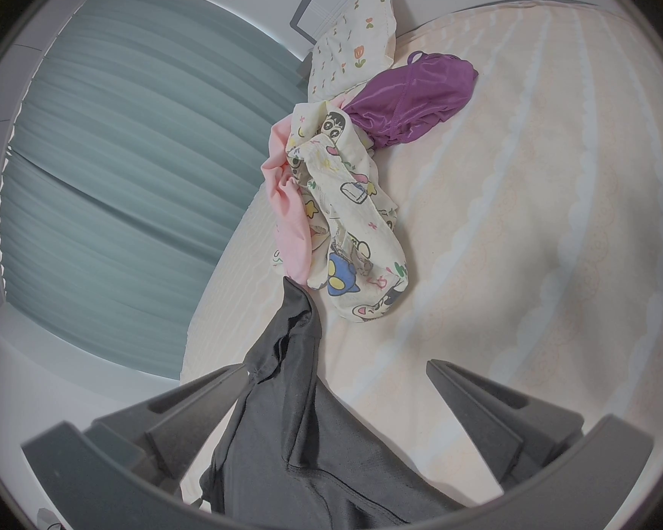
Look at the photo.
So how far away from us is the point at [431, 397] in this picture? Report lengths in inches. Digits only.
4
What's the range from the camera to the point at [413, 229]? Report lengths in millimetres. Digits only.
179
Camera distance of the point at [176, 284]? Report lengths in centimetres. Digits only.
136
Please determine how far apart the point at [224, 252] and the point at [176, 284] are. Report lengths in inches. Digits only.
30
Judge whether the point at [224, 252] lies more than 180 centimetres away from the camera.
no
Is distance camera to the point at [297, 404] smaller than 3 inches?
no
